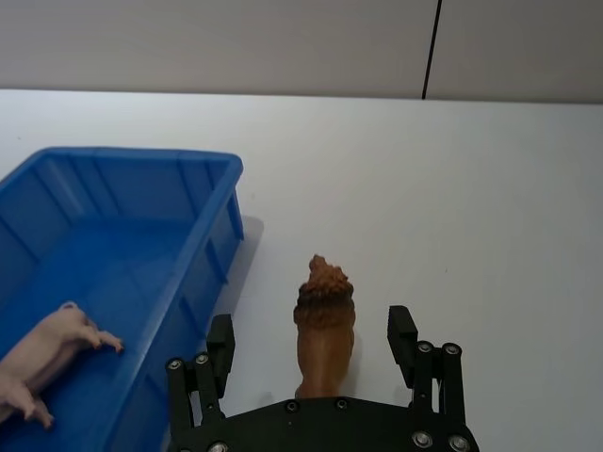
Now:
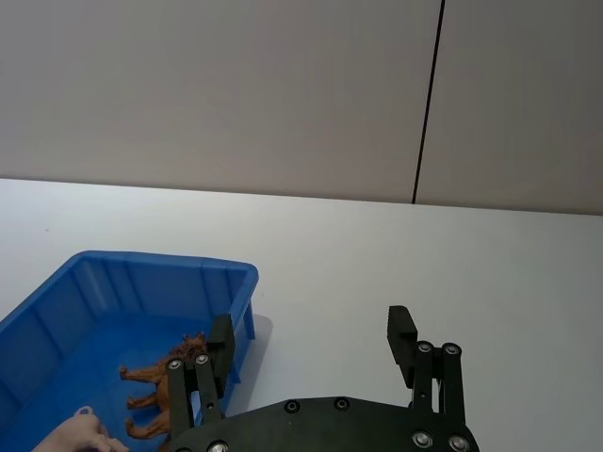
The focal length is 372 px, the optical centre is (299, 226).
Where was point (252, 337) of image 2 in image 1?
[241, 237]
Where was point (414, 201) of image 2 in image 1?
[424, 97]
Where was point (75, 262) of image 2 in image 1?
[37, 159]
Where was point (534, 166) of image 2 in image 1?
[568, 46]
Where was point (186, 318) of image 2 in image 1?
[169, 221]
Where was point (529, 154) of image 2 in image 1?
[563, 31]
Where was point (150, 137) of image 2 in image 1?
[122, 29]
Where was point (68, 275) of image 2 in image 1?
[33, 176]
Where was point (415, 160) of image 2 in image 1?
[427, 46]
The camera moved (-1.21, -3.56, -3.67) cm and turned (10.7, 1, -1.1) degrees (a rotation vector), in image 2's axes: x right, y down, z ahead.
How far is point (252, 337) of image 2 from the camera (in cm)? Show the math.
In image 1: (241, 237)
Lens distortion: small
With the camera's turn undone = (241, 237) rotated by (-10.7, -1, 1.1) degrees = (232, 307)
Parallax in y = 307 − 337 = -30 px
Pixels from centre = 307 − 226 = 81 px
Depth = (focal length × move down − pixels from centre × move ahead) / parallax = (372 × (-3.56) − 81 × (-3.67)) / (-30) = (-1324.32 − (-297.27)) / (-30) = -1027.05 / (-30) = 34.2 cm
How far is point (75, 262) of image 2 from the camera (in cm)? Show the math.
In image 1: (37, 159)
Lens distortion: small
With the camera's turn undone = (37, 159) rotated by (-10.7, -1, 1.1) degrees = (32, 224)
Parallax in x = 32 − 75 = -43 px
Pixels from centre = 32 − 299 = -267 px
Depth = (focal length × move right − pixels from centre × move ahead) / parallax = (372 × (-1.21) − (-267) × (-3.67)) / (-43) = (-450.12 − 979.89) / (-43) = -1430.01 / (-43) = 33.3 cm
